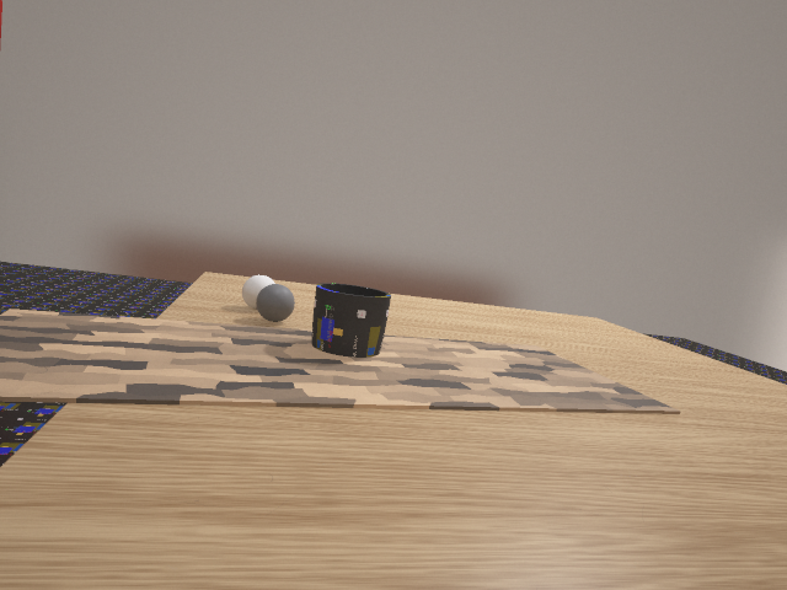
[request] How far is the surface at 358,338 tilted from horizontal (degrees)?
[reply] 86 degrees
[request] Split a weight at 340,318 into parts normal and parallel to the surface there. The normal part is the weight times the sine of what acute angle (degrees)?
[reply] 2 degrees
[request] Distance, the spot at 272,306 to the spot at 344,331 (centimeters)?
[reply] 13.2 cm
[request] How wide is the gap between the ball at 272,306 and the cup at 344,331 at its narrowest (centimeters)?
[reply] 6.7 cm
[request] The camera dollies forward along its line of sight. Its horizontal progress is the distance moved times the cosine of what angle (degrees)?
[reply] 8 degrees
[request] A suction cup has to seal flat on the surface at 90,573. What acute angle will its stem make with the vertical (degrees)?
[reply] 0 degrees
